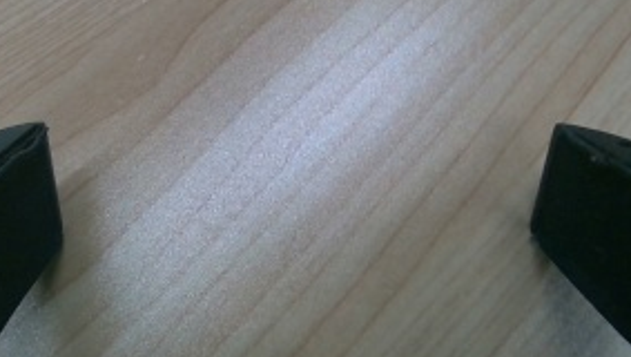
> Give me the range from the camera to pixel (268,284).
3.7 inches.
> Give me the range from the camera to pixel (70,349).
3.4 inches.
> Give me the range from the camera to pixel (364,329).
3.7 inches.
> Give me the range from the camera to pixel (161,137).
4.0 inches.
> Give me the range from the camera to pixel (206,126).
4.0 inches.
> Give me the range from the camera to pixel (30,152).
2.8 inches.
